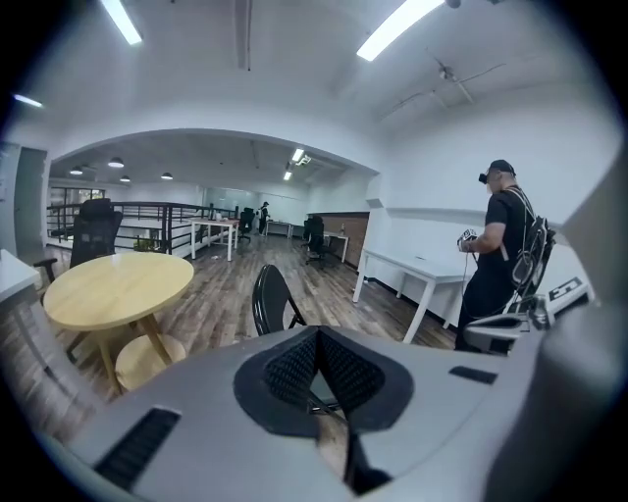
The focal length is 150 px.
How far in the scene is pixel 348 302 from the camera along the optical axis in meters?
2.06

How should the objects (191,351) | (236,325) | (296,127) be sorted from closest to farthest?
1. (191,351)
2. (236,325)
3. (296,127)

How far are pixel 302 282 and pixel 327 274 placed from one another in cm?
78.0

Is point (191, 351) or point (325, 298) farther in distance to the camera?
point (325, 298)

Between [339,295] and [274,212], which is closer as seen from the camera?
[339,295]

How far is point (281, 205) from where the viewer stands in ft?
20.58

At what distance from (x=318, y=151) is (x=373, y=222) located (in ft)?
5.88

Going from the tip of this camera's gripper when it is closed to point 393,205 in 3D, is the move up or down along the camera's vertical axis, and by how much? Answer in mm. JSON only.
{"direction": "up", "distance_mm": 970}

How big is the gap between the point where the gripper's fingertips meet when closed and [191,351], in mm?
1374

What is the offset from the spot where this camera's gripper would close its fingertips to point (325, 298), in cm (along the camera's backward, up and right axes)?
(-197.6, -59.9, 13.1)

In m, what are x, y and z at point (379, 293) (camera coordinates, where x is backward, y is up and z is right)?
(-2.481, -0.719, 1.133)

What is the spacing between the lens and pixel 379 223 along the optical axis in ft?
9.41

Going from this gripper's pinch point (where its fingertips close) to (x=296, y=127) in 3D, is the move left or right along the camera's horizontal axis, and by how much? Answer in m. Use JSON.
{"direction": "left", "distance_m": 0.318}

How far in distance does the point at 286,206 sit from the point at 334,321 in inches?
226.31

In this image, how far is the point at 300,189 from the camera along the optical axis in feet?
20.72

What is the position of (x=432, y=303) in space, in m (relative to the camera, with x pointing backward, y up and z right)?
(-1.871, -0.768, 1.786)

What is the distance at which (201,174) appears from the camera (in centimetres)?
484.4

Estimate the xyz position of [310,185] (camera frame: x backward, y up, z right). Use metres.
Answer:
(-6.417, 3.100, -0.233)

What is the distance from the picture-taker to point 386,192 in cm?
267.1

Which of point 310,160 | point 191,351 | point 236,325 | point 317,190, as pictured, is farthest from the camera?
point 317,190

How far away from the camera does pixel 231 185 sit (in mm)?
5421

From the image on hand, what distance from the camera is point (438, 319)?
172.6 centimetres

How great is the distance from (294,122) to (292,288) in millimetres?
2733

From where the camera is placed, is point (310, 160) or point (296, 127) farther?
point (310, 160)

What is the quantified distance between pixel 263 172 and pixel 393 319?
6.72 meters

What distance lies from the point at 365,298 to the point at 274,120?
3.24 meters

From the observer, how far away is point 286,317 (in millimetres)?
1527
